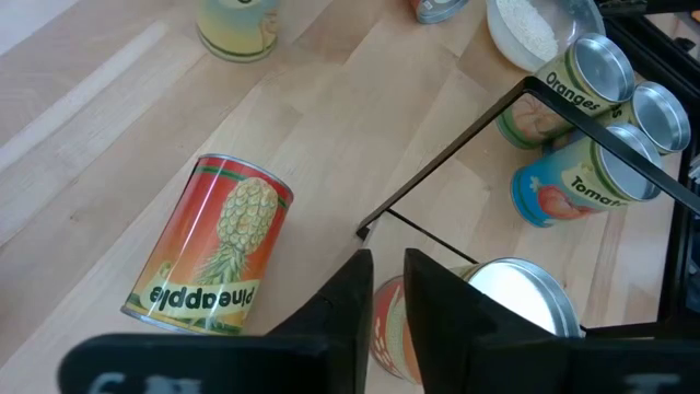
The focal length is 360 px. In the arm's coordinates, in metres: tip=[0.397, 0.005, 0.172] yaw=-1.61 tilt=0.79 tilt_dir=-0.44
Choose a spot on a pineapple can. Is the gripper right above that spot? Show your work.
Pineapple can: at (213, 246)
Spot straight below the gripper: (283, 305)
Error right in the image ≈ -0.052 m
Error up in the image ≈ 0.025 m
Image right, in the arm's axes = (cos(yaw), sin(yaw)) = (cos(-1.61), sin(-1.61)) = (-0.039, -0.999)
Image up, in the arm's axes = (-sin(yaw), cos(yaw)) = (0.999, -0.039)
Move = error right · image right + error up · image up = -0.052 · (-0.039, -0.999) + 0.025 · (0.999, -0.039) = (0.027, 0.051) m
Goal = tip + move = (0.397, 0.005) + (0.027, 0.051) = (0.424, 0.056) m
Distance to move = √(0.027² + 0.051²) = 0.058 m
Lined up (within 0.02 m)? 0.058 ≥ 0.02, so no
